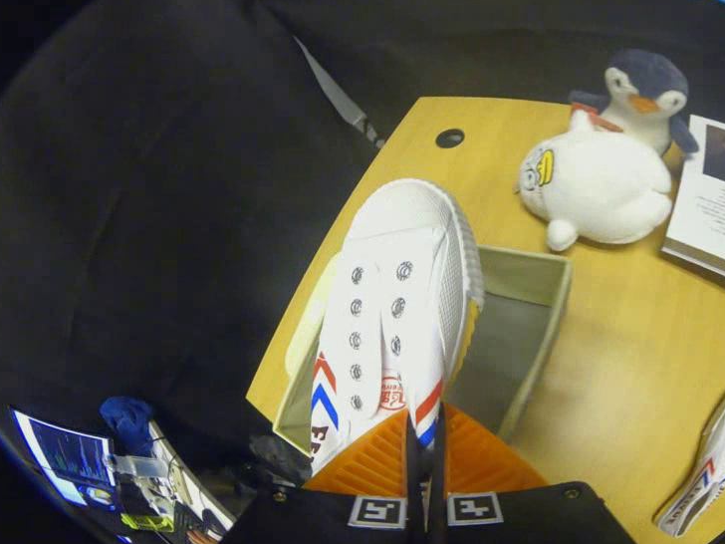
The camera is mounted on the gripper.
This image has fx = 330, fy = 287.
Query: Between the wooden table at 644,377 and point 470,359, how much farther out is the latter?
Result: 13.4 cm.
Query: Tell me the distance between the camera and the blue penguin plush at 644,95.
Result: 19.8 cm.
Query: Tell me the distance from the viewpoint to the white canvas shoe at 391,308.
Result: 14.0 cm.
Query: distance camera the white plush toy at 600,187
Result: 26.8 cm.
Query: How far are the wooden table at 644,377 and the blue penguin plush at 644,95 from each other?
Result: 36.9 cm.
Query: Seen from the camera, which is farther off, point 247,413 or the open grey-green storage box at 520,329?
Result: Point 247,413.
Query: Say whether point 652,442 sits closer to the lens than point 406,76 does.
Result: Yep.
